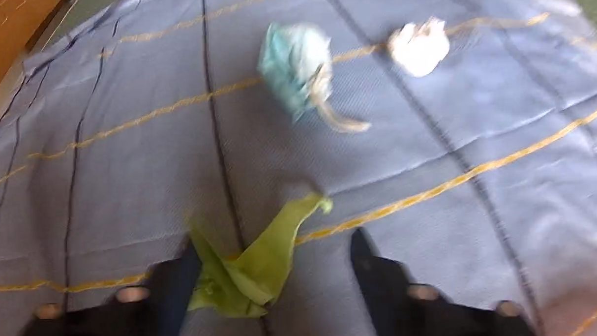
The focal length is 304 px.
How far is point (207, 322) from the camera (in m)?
0.17
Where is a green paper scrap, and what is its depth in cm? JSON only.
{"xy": [254, 262], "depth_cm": 18.0}
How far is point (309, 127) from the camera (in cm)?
23.6
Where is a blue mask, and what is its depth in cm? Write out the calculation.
Position in the image: (295, 65)
Edge pixels: (275, 97), (332, 70)
Size in the image = sqrt((332 - 275)**2 + (97 - 70)**2) = 63 px
Physical size ~ 5.3 cm
Depth = focal length * physical size / size in the image = 304 * 5.3 / 63 = 25.6 cm
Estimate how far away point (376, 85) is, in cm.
24.8
